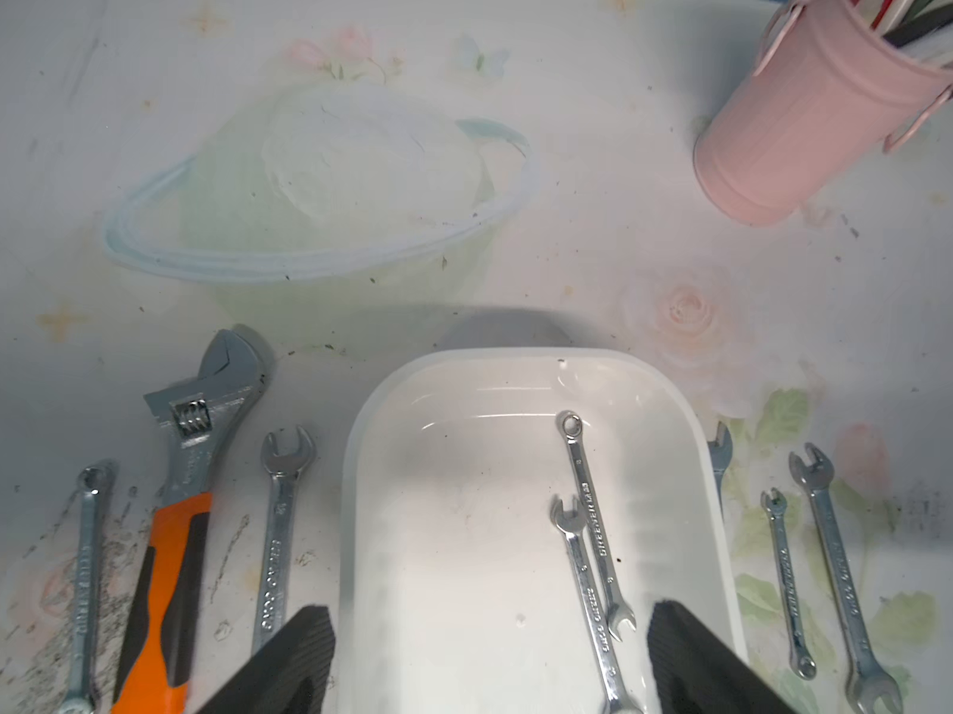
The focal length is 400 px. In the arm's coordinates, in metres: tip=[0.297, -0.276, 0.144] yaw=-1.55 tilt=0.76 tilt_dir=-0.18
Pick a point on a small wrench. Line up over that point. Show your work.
Small wrench: pixel (571, 522)
Where the gripper would land: (445, 545)
Offset right in the picture ≈ 0.072 m
Offset up in the picture ≈ 0.011 m
Picture right, in the arm's axes = (cos(yaw), sin(yaw)) = (cos(-1.55), sin(-1.55)) = (0.021, -1.000)
Picture up, in the arm's axes = (-sin(yaw), cos(yaw)) = (1.000, 0.021)
Move = offset right × picture right + offset up × picture up = 0.072 × (0.021, -1.000) + 0.011 × (1.000, 0.021) = (0.013, -0.072) m
Goal = tip + move = (0.297, -0.276) + (0.013, -0.072) = (0.310, -0.348) m
Length of the move = √(0.013² + (-0.072)²) = 0.073 m
Already lined up (within 0.02 m)? 0.073 ≥ 0.02, so no
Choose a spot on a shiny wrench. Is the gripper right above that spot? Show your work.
Shiny wrench: pixel (619, 613)
Where the gripper would land: (445, 545)
Offset right in the picture ≈ 0.098 m
Offset up in the picture ≈ -0.036 m
Picture right, in the arm's axes = (cos(yaw), sin(yaw)) = (cos(-1.55), sin(-1.55)) = (0.021, -1.000)
Picture up, in the arm's axes = (-sin(yaw), cos(yaw)) = (1.000, 0.021)
Move = offset right × picture right + offset up × picture up = 0.098 × (0.021, -1.000) + (-0.036) × (1.000, 0.021) = (-0.034, -0.099) m
Goal = tip + move = (0.297, -0.276) + (-0.034, -0.099) = (0.263, -0.375) m
Length of the move = √((-0.034)² + (-0.099)²) = 0.105 m
Lined up (within 0.02 m)? 0.105 ≥ 0.02, so no
